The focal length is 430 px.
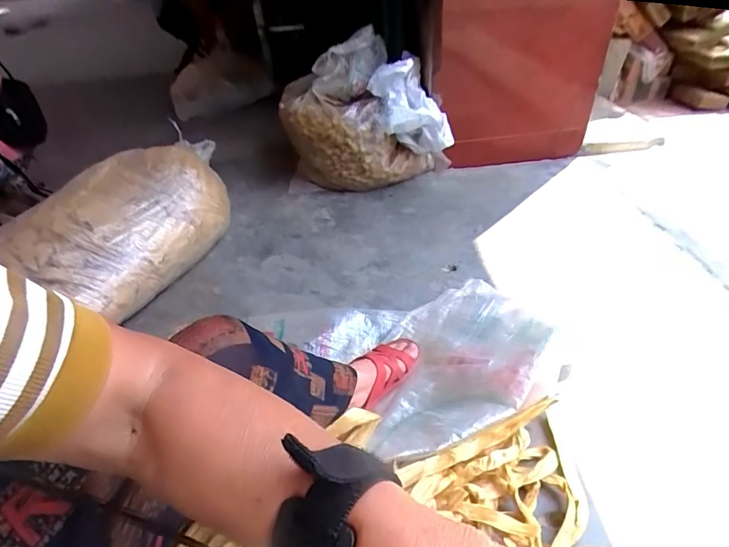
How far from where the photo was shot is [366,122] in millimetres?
1304

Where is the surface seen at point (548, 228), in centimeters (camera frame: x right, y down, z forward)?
(57.5, -14.0, 135.8)

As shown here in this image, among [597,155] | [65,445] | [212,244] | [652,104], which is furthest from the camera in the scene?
[652,104]

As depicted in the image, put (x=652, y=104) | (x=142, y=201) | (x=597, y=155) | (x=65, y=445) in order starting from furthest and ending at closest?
(x=652, y=104) → (x=597, y=155) → (x=142, y=201) → (x=65, y=445)

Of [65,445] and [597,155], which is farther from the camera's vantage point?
[597,155]

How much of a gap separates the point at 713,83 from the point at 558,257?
4.477 ft

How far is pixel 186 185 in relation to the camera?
1.09 m

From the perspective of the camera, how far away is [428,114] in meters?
1.25

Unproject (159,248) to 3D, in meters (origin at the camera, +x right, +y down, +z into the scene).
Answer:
(-0.468, -0.057, 0.994)

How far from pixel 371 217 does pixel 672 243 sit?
32.08 inches

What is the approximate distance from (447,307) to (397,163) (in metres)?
0.63

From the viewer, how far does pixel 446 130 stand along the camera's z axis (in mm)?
1240

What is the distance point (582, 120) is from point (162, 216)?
1.40 metres

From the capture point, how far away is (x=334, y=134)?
4.279 ft

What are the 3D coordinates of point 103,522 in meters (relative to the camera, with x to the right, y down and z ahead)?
(-0.193, 0.184, 0.321)

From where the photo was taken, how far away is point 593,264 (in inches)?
50.40

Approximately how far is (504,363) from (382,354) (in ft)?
0.70

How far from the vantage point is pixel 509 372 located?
0.70 m

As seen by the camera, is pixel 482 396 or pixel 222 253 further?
pixel 222 253

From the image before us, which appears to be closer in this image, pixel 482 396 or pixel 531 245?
pixel 482 396

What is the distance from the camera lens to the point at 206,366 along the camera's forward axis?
0.24 m

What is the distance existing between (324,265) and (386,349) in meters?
0.35

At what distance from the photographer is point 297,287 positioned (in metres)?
1.05
